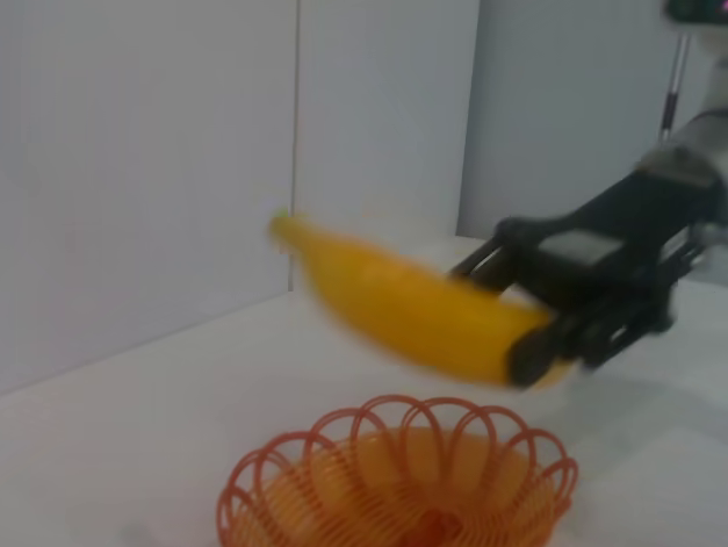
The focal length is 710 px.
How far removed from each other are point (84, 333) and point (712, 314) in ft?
1.946

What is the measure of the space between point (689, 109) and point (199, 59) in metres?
0.611

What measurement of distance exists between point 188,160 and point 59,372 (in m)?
0.186

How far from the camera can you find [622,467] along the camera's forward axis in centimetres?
43.3

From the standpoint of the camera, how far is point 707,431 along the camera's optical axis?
484 millimetres

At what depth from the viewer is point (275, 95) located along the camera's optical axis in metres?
0.631

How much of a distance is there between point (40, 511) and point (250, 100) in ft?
1.214

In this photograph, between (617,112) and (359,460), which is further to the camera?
(617,112)

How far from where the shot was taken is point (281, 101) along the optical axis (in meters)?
0.639

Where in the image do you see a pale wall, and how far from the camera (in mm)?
[142,170], 525 mm

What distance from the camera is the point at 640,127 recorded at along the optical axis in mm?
899

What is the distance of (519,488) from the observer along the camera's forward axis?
357mm

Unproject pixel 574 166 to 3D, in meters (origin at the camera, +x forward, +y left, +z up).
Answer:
(0.950, -0.279, 0.142)

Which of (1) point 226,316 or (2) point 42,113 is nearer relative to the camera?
(2) point 42,113

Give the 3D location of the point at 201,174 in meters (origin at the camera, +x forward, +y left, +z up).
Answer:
(0.575, 0.132, 0.080)

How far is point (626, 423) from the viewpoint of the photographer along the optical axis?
1.600ft

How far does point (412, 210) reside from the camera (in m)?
0.893

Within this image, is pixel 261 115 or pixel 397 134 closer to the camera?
pixel 261 115
